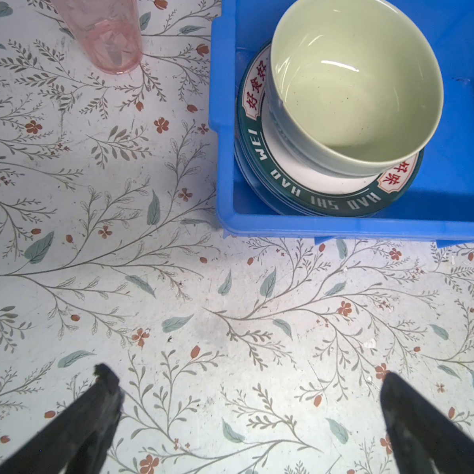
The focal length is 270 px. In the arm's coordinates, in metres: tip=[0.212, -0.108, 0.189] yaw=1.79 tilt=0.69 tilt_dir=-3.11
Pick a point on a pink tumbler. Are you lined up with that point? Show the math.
Pink tumbler: at (103, 22)
Spot straight below the gripper: (218, 331)
Error right in the picture ≈ -0.108 m
Error up in the picture ≈ 0.254 m
Picture right, in the arm's axes = (cos(yaw), sin(yaw)) = (cos(1.79), sin(1.79)) = (-0.217, 0.976)
Picture up, in the arm's axes = (-sin(yaw), cos(yaw)) = (-0.976, -0.217)
Move = error right · picture right + error up · picture up = -0.108 · (-0.217, 0.976) + 0.254 · (-0.976, -0.217) = (-0.224, -0.161) m
Target = tip + move = (0.212, -0.108) + (-0.224, -0.161) = (-0.012, -0.269) m
Distance to move = √((-0.224)² + (-0.161)²) = 0.276 m
Lined up (within 0.02 m)? 0.276 ≥ 0.02, so no
